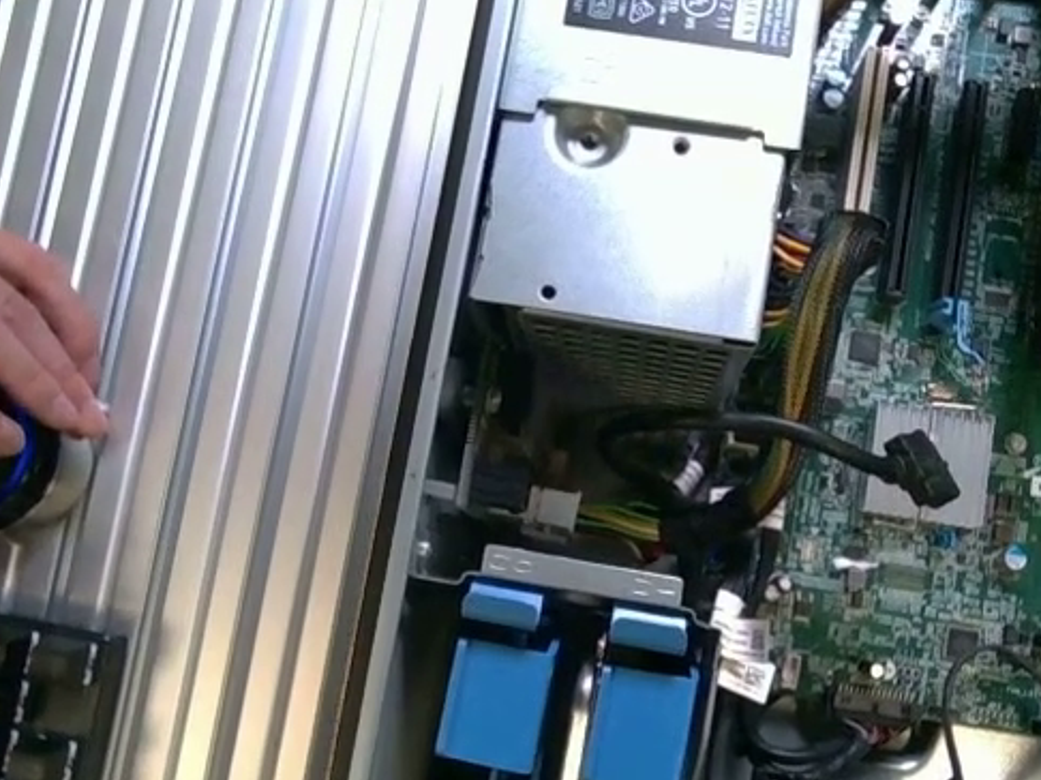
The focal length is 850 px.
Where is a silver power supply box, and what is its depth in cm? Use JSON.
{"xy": [650, 108], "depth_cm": 18.2}
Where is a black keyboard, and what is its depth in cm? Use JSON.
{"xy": [7, 714], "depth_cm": 31.5}
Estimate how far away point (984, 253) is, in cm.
32.8
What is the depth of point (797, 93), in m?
0.18
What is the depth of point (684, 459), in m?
0.33
